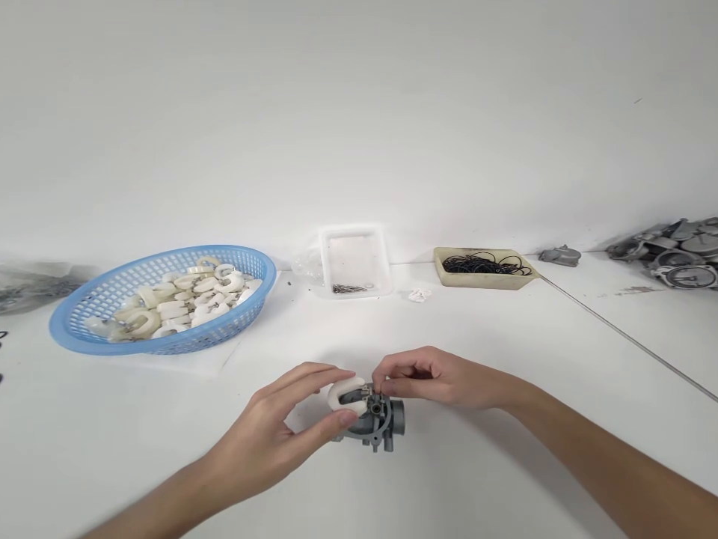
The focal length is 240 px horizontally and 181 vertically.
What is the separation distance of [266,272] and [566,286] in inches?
22.91

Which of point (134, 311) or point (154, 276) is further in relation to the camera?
point (154, 276)

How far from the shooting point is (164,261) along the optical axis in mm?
430

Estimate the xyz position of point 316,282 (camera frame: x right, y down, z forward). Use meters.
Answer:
(-0.089, 0.036, 0.489)

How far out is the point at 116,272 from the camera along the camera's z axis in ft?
1.244

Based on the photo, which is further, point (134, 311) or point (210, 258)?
point (210, 258)

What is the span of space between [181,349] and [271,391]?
184 mm

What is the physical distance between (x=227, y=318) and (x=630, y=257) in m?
0.837

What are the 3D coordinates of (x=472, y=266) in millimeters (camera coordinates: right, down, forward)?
(235, -8, 500)

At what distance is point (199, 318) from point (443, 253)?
1.562ft

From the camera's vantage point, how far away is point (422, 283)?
0.501 m

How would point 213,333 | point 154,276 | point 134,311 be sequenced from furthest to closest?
point 154,276, point 134,311, point 213,333

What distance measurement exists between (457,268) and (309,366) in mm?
394

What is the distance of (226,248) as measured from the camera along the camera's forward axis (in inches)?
17.51

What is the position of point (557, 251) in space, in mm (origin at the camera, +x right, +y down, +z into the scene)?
(451, -56, 556)

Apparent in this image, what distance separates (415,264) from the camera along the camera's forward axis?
564 mm

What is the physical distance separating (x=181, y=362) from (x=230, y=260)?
234 mm

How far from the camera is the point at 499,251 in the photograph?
53.4 cm

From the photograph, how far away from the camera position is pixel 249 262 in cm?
43.8

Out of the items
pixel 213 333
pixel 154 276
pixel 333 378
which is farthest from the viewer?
pixel 154 276

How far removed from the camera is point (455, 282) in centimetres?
47.3

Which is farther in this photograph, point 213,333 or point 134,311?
point 134,311

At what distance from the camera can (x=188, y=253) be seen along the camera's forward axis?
0.444m
